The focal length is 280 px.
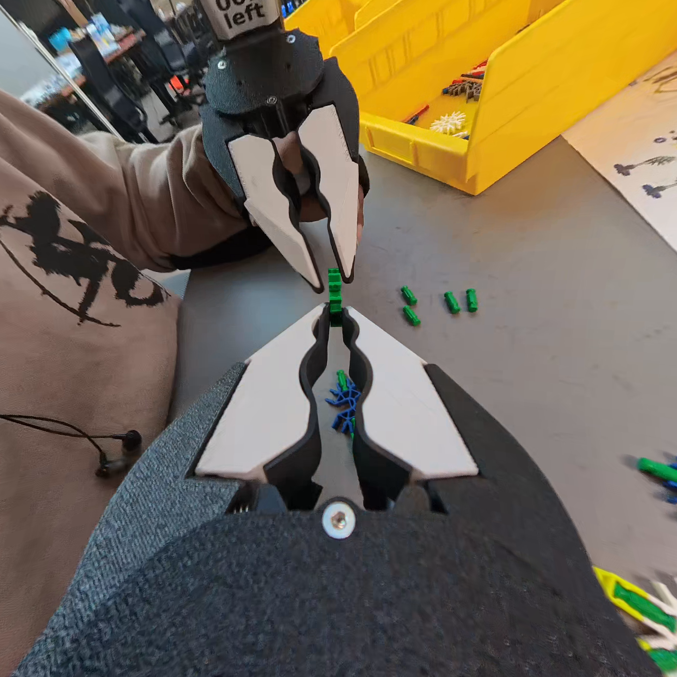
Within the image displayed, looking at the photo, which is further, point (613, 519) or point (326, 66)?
point (326, 66)

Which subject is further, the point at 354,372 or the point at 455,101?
the point at 455,101

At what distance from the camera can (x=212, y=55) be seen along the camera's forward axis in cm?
316.1

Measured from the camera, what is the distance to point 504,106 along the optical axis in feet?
0.657

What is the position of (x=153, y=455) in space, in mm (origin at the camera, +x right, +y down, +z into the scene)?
(-44, 28, 67)

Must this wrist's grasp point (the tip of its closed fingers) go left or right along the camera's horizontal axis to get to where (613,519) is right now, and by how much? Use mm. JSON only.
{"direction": "right", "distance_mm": 121}

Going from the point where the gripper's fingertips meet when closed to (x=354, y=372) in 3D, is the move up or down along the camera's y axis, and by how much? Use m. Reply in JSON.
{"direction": "down", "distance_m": 0.028}

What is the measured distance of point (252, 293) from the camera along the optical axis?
30.3cm

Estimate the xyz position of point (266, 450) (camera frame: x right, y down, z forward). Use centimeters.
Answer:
(-1.7, 2.7, 6.8)

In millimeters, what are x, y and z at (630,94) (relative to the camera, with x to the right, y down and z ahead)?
(261, -218, 253)

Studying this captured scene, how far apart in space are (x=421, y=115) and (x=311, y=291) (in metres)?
0.283

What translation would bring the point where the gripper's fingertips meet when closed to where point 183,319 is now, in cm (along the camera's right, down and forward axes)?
(-17.6, -0.7, 17.0)

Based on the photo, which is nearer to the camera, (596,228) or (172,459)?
(172,459)

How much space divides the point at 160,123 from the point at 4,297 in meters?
5.098

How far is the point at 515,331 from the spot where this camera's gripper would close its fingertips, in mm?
118

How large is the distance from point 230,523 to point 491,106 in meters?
0.270

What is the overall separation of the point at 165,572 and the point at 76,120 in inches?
148.71

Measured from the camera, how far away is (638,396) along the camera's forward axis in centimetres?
14.4

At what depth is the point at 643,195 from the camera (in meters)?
0.199

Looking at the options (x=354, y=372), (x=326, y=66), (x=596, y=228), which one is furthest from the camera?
(x=596, y=228)

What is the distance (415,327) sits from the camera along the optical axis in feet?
0.691

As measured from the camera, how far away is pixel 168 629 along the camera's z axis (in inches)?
1.57

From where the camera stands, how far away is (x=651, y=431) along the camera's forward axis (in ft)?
0.444

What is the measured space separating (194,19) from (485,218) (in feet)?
19.167

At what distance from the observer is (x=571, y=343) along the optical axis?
16.8 cm

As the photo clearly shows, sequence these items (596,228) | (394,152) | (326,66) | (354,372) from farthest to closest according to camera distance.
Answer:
(394,152), (596,228), (326,66), (354,372)

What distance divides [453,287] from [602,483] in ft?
0.458
